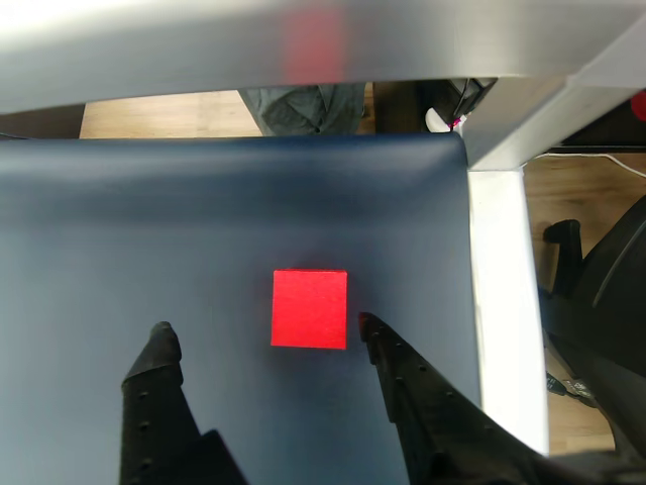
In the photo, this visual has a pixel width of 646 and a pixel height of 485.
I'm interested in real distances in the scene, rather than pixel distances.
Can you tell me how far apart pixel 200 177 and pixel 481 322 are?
22.7 cm

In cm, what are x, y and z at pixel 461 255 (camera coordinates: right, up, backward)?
(10.3, -0.9, -17.5)

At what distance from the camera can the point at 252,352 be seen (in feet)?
0.572

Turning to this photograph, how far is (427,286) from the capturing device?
174mm

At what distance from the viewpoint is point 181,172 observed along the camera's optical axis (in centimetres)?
18.3

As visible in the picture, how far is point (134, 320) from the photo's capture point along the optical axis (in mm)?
179

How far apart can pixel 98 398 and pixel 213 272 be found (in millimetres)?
123

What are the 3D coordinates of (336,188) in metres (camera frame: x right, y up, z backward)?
(0.015, 0.039, -0.179)

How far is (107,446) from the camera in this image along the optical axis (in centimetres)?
17.5

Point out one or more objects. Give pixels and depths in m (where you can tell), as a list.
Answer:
- red cube [310,308]
- table [152,231]: 0.182 m

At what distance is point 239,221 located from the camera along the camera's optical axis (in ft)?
0.591

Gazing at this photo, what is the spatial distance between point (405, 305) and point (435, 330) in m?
0.027

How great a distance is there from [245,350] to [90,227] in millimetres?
147

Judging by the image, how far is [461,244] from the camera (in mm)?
175

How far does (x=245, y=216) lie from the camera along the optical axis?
7.10 inches
